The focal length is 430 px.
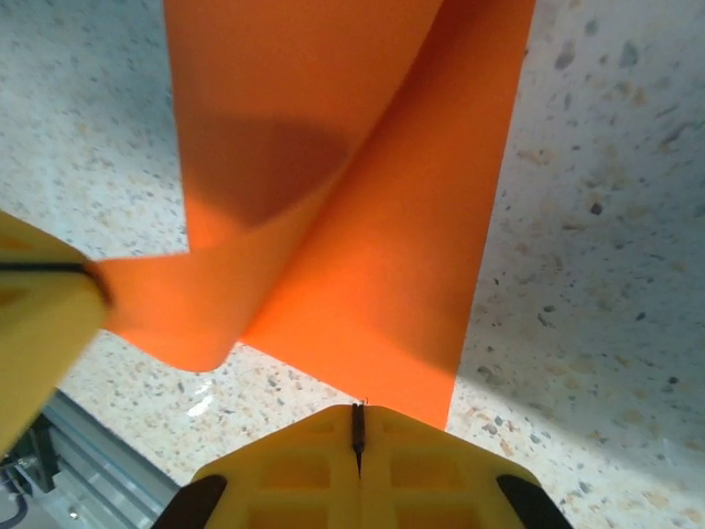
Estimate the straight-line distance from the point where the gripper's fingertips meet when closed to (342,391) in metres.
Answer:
0.038

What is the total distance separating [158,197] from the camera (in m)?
0.153

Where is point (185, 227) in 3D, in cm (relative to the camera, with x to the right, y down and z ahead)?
(-5.9, -1.4, 14.9)

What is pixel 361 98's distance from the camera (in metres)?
0.099

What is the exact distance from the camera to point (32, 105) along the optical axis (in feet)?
0.604

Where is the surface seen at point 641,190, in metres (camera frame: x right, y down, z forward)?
(0.050, -0.014, 0.075)

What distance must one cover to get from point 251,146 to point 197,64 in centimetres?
3.0

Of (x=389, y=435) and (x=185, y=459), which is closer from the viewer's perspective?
(x=389, y=435)

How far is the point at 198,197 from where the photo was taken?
0.462ft

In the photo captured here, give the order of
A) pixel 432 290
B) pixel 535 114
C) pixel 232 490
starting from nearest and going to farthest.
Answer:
pixel 232 490
pixel 535 114
pixel 432 290

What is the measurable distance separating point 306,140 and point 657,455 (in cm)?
10.5

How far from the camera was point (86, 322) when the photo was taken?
87mm

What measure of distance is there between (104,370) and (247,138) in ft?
0.549

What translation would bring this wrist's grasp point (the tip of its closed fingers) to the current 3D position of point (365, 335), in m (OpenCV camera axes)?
(0.002, -0.016, 0.026)

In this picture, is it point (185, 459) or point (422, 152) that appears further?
point (185, 459)

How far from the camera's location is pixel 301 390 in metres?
0.140

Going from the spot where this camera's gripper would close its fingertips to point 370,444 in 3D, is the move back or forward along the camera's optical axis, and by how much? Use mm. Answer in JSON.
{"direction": "back", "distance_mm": 21}

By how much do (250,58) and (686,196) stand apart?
4.04 inches

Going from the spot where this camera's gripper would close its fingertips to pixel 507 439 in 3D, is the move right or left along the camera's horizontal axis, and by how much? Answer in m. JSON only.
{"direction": "right", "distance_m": 0.036}

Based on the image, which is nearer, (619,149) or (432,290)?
(619,149)

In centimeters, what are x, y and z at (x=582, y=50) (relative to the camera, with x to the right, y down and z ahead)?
(3.9, -3.8, 7.4)

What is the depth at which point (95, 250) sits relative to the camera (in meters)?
0.190

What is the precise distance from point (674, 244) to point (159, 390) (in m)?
0.197

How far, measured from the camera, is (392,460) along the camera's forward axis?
6.9 centimetres

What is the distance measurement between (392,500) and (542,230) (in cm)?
5.8

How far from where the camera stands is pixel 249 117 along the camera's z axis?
11.9 centimetres

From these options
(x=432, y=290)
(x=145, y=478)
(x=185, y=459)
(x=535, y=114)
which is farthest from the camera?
(x=145, y=478)
